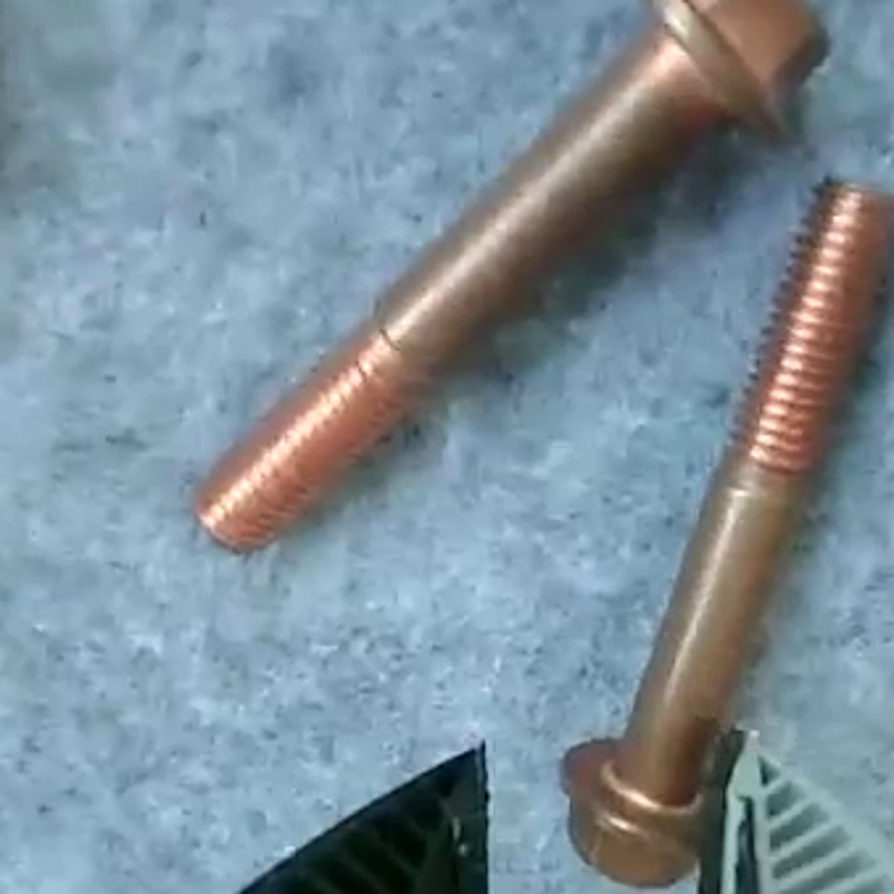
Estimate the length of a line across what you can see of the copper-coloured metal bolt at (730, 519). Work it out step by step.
Physical span: about 7.4 cm
Edge pixels: (609, 877), (844, 183)
Apparent span = sqrt((844 - 609)^2 + (877 - 183)^2) = 733 px
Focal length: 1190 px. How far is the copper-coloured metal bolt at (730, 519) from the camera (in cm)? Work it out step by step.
Depth = focal length * physical span / apparent span = 1190 * 7.4 / 733 = 12.0 cm
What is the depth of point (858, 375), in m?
0.12
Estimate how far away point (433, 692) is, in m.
0.14
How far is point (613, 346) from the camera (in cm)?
11.6
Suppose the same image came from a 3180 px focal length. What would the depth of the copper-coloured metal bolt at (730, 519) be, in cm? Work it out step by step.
Depth = focal length * physical span / apparent span = 3180 * 7.4 / 733 = 32.1 cm
